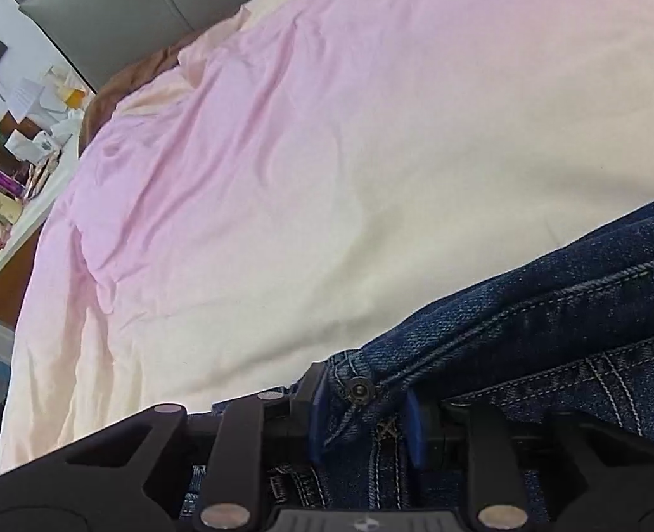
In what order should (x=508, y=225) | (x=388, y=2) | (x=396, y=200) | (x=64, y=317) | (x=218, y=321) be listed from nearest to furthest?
(x=508, y=225) → (x=396, y=200) → (x=218, y=321) → (x=388, y=2) → (x=64, y=317)

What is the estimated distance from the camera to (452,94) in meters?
0.254

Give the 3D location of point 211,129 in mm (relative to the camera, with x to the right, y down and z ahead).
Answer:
(-107, -125, 409)

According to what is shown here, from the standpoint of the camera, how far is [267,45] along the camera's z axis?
1.365 ft

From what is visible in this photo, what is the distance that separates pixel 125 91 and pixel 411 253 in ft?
2.193

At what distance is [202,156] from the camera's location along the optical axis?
0.401 meters

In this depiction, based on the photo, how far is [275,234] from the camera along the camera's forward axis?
0.291 m

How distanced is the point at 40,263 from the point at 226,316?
14.14 inches

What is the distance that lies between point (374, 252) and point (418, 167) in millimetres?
53

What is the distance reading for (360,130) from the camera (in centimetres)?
28.4

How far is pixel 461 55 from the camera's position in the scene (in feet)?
0.861

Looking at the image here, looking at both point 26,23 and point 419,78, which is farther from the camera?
point 26,23

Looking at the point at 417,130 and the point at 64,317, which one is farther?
the point at 64,317

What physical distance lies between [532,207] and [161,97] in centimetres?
53.1

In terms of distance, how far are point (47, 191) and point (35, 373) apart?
64.2 cm

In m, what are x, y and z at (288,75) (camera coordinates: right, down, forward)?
(-0.034, -0.161, 0.375)

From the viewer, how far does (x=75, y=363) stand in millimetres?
399

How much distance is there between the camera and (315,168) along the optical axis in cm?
29.6

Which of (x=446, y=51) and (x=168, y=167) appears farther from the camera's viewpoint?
(x=168, y=167)

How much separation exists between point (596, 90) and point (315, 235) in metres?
0.175

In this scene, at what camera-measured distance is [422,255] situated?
223 millimetres

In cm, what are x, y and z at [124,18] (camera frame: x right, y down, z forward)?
(-36.8, -43.6, 69.7)

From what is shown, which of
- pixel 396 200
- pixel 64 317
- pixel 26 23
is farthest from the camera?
pixel 26 23
